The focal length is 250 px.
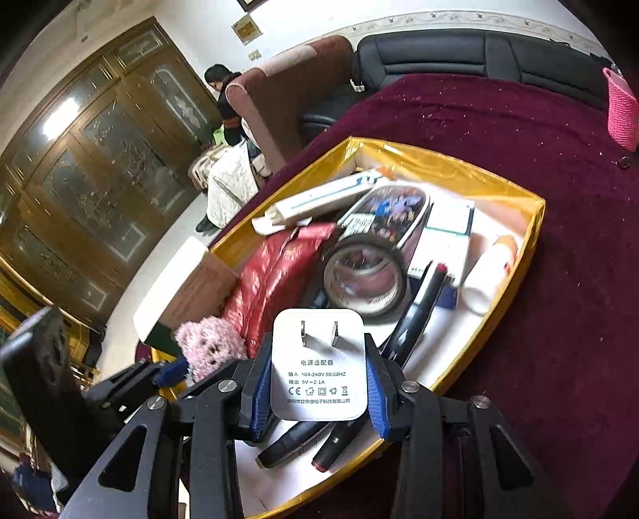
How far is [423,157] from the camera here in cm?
18.1

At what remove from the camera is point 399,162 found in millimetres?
204

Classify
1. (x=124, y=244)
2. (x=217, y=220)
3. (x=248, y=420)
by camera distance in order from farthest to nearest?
(x=124, y=244)
(x=217, y=220)
(x=248, y=420)

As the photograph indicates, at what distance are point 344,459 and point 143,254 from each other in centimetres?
308.9

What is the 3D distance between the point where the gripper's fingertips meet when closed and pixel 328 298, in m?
0.038

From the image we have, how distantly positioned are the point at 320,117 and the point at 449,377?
130.6 cm

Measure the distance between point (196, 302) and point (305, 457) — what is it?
148mm

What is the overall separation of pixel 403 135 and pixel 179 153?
2963 mm

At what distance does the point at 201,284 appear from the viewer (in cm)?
18.9

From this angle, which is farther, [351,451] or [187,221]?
[187,221]

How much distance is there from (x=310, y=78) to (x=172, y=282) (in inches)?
57.46

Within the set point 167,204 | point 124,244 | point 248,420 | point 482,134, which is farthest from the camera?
point 167,204

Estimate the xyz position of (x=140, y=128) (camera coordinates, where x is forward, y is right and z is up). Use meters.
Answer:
(1.823, -1.940, 1.633)

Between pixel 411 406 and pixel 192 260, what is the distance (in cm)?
18.4

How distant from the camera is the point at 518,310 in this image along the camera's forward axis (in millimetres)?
125

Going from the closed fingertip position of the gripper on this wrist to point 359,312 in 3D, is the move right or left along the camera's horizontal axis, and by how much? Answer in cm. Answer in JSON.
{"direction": "right", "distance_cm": 2.7}

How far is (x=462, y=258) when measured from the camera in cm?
12.6

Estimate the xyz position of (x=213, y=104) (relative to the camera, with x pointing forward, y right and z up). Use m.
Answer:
(2.361, -1.292, 2.171)

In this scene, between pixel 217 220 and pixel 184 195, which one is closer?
pixel 217 220

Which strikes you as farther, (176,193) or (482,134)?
(176,193)

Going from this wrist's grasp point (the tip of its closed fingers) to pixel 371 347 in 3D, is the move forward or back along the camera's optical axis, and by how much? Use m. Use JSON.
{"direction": "back", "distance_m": 0.027}

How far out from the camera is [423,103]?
32.2cm

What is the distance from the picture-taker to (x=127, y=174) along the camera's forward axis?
1947 mm

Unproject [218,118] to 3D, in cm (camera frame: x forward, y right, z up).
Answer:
(249.0, -124.7, 201.5)

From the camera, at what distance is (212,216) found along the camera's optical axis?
1783 millimetres

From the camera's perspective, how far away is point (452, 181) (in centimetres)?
17.1

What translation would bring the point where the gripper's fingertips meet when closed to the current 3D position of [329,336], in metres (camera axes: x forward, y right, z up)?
(-0.028, 0.005, 0.011)
